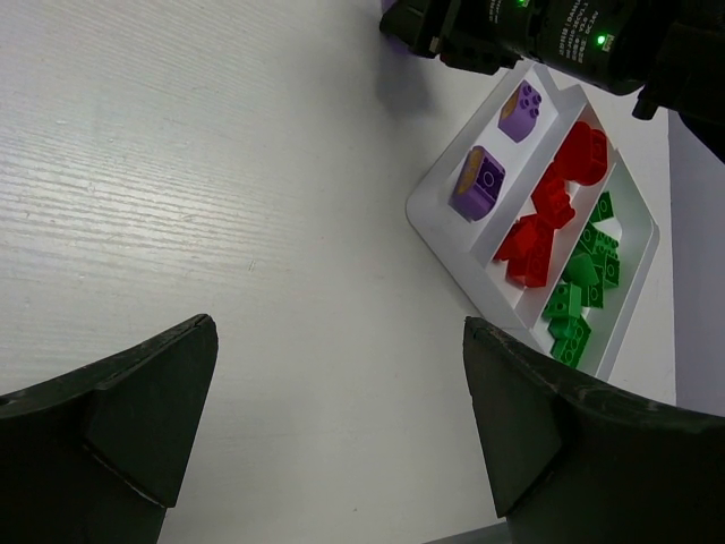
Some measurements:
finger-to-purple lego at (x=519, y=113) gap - 14.5 in
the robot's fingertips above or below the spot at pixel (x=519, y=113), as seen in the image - below
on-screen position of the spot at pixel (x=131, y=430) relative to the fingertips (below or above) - below
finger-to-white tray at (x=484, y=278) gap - 9.5 in
